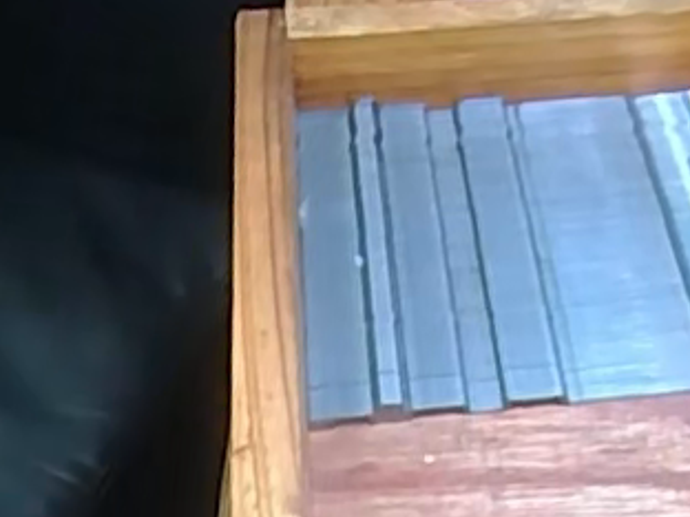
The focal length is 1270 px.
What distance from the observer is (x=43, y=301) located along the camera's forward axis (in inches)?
30.71

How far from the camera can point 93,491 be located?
0.699m

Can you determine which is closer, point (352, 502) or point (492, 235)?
point (352, 502)

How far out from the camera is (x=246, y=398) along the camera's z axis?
235mm

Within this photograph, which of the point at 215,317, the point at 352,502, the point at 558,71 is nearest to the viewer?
the point at 352,502

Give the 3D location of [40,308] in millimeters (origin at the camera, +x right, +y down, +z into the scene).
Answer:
(-181, 29, 775)

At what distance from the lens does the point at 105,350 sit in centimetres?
74.8

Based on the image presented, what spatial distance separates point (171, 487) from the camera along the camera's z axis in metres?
0.694

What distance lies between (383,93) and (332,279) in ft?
0.198

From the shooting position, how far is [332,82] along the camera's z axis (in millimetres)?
319

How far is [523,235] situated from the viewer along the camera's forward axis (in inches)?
11.60

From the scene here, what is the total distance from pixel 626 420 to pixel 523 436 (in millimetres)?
22

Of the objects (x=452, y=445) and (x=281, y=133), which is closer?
(x=452, y=445)

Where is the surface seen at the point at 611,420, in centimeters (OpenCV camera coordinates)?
(5.5, 3.3, 26.0)

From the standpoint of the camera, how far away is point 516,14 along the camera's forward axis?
12.20 inches

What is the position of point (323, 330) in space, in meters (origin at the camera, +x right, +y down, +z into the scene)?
(-0.004, 0.015, 0.275)

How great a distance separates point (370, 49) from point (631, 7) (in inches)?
2.65

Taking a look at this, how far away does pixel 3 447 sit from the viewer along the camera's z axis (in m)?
0.711

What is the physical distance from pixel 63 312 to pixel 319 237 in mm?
500

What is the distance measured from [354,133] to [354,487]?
0.321 feet

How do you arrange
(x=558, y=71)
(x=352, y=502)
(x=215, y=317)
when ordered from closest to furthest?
(x=352, y=502) < (x=558, y=71) < (x=215, y=317)
